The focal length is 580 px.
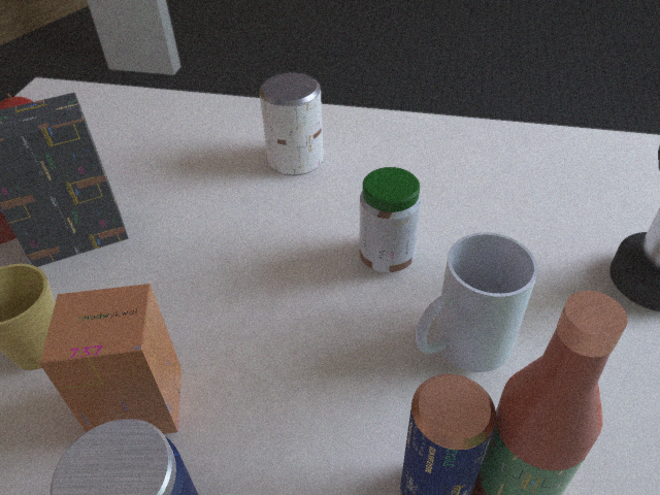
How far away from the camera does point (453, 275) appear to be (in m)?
0.480

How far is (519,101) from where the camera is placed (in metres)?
2.458

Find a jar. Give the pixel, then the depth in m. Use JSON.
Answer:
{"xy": [389, 219], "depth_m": 0.568}

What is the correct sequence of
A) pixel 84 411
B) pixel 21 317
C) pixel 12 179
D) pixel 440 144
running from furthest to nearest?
pixel 440 144, pixel 12 179, pixel 21 317, pixel 84 411

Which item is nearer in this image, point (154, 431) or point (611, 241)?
point (154, 431)

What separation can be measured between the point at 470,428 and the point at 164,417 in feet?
0.853

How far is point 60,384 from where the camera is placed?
433mm

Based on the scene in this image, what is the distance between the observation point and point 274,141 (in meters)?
0.721

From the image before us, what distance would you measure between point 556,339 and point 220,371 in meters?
0.333

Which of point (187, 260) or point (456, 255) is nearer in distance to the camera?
point (456, 255)

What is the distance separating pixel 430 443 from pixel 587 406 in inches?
3.71

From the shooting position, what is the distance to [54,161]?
1.900 ft

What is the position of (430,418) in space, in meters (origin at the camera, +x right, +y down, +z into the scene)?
(0.063, 0.106, 0.362)

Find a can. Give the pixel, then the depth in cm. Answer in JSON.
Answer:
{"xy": [447, 436], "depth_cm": 35.3}

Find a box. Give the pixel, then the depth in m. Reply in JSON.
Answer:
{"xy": [55, 182], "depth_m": 0.594}

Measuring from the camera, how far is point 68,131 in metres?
0.566

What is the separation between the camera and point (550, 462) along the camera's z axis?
0.349 metres

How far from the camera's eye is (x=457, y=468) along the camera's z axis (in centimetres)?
37.0

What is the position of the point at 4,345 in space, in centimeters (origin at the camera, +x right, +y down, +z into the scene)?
(-28.9, 8.7, 51.6)

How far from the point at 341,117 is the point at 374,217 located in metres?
0.322
